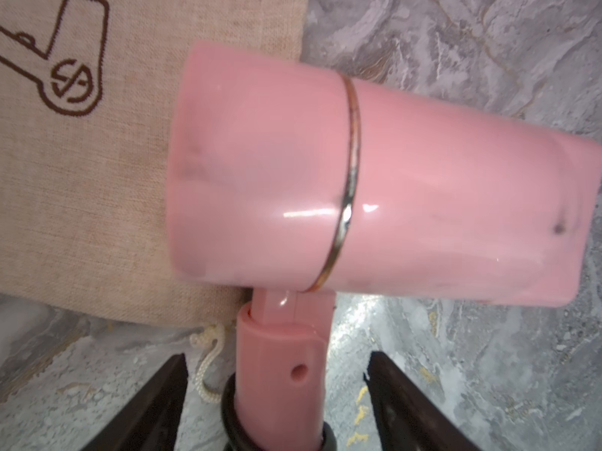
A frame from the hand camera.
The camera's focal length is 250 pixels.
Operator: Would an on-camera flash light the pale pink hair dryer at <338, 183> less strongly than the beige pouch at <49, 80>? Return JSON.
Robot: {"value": "no"}
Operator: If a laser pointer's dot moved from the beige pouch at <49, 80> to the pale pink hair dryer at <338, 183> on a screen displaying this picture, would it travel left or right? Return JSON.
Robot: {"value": "right"}
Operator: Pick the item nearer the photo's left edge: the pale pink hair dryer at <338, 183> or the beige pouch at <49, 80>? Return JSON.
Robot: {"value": "the beige pouch"}
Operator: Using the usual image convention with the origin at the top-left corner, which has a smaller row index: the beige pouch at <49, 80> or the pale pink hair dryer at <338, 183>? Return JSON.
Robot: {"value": "the beige pouch"}
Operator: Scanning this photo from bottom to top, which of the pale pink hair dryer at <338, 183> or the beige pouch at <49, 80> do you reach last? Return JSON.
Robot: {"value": "the beige pouch"}
